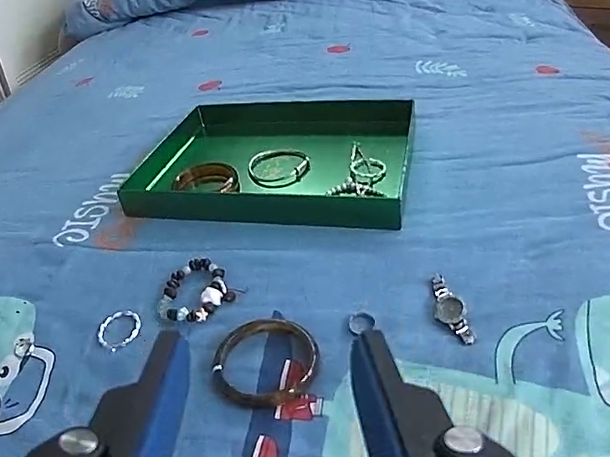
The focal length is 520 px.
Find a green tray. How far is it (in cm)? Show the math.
Pixel: (321, 129)
Opposite edges: (149, 153), (408, 165)
Apparent span = √((408 − 149)² + (165 − 153)²) = 259 px
Real span ≈ 30.5 cm
Depth = focal length × real span ÷ apparent span = 520 × 30.5 ÷ 259 = 61.2 cm
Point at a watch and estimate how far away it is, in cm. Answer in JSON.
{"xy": [452, 310], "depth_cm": 36.1}
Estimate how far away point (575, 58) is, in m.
0.76
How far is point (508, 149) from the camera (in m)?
0.54
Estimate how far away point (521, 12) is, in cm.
103.0
